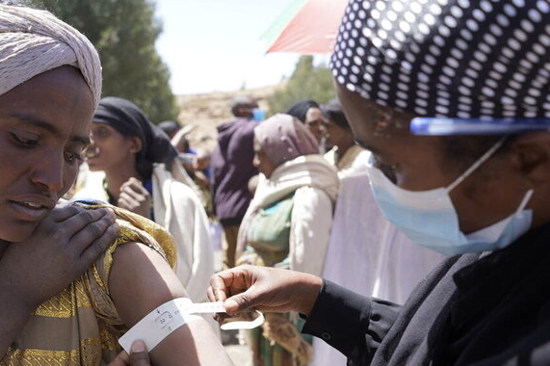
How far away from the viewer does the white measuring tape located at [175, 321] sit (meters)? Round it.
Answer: 0.87 metres
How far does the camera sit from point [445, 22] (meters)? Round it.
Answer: 0.66 metres
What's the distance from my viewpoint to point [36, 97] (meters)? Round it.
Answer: 0.86 metres
